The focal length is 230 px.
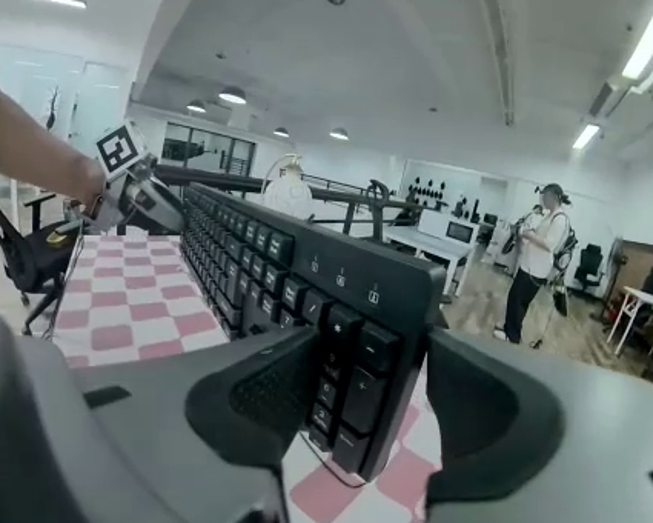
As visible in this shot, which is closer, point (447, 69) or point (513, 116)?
point (447, 69)

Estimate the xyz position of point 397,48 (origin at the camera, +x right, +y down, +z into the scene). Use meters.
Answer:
(1.053, -3.553, 2.772)

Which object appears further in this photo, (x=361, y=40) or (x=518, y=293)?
(x=361, y=40)

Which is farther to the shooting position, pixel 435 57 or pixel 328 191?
pixel 435 57

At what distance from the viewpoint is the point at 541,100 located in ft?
7.935

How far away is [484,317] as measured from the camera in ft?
8.028

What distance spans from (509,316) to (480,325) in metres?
0.381

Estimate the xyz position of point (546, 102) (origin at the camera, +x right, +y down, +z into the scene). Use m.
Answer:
(3.908, -2.762, 2.385)

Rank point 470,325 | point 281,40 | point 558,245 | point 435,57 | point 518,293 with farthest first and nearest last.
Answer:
point 281,40 > point 435,57 > point 470,325 > point 518,293 > point 558,245

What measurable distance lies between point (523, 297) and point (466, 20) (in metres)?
3.470

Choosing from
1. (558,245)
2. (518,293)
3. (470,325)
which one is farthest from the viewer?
(470,325)

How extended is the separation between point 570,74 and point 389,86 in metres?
3.820

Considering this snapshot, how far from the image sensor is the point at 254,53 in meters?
3.749

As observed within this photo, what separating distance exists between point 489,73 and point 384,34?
1934 mm

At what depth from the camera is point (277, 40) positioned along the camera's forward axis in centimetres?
323.7

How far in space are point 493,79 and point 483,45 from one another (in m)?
0.973

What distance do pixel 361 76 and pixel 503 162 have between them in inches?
161.61

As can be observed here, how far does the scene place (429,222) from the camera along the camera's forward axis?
2.281m

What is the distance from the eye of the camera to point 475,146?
15.364ft

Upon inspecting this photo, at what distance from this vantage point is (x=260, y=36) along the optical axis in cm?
312.1

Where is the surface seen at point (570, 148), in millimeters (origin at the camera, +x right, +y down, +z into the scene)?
(5532, -2376, 3088)

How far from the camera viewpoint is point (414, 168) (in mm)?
5987

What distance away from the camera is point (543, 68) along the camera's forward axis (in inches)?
66.53
